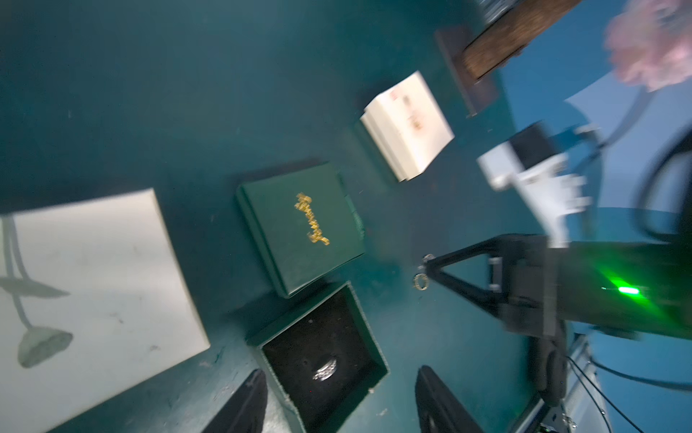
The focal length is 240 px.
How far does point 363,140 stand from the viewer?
0.865 feet

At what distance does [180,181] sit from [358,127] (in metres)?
0.176

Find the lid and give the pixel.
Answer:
(300, 225)

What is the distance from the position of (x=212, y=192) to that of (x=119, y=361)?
10.4 cm

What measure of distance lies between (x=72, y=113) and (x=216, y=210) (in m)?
0.091

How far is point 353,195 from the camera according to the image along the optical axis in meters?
0.244

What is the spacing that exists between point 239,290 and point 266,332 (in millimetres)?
34

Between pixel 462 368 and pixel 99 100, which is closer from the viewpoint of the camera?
pixel 99 100

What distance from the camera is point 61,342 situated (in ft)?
0.334

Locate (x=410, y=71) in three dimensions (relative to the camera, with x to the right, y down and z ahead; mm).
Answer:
(93, -200, 330)

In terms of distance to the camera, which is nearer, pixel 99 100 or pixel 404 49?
pixel 99 100

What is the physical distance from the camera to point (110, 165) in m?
0.148

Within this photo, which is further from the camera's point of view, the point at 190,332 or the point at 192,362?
the point at 192,362

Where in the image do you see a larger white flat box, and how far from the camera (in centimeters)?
(93, 300), 10.9 centimeters

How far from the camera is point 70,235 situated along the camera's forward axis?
0.109 metres

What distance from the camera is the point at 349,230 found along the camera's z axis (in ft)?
0.684

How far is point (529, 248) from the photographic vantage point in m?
0.184

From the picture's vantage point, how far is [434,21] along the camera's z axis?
389 mm

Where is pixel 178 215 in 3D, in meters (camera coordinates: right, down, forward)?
(-0.110, -0.008, 0.162)
